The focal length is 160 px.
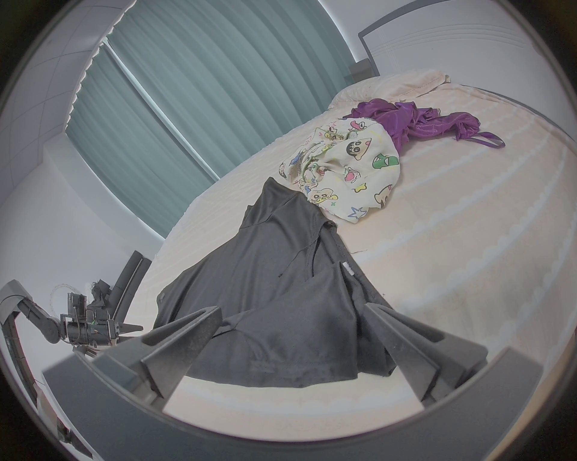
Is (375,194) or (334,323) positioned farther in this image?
(375,194)

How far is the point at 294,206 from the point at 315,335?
24.1 cm

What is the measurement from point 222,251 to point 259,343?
26.6 centimetres

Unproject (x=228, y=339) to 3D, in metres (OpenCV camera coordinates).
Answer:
(-0.090, 0.166, 0.197)

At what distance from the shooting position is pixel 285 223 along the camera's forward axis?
0.302m

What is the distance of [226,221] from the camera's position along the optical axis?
517 millimetres

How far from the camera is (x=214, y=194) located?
3.249 ft

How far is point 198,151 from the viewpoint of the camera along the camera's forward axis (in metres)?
1.387

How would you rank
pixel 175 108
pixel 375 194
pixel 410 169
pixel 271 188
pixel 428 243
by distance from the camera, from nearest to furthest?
pixel 428 243
pixel 375 194
pixel 410 169
pixel 271 188
pixel 175 108

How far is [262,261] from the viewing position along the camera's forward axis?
278 mm

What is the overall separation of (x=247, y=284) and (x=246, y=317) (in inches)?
2.40

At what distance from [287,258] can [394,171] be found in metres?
0.221

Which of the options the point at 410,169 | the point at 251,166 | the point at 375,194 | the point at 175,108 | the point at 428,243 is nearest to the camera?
the point at 428,243

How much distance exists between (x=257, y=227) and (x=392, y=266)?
0.938ft

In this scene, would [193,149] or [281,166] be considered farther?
[193,149]

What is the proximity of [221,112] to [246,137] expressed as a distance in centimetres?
34.0

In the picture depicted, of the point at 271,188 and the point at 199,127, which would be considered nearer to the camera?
the point at 271,188

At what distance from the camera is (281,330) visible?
171 mm

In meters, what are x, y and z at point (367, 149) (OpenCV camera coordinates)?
(0.138, -0.143, 0.237)

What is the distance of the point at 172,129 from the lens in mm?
1186

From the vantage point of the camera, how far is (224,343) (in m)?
0.196

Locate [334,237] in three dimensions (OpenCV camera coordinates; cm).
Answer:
(6.7, 1.0, 22.1)

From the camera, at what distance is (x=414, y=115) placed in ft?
0.808
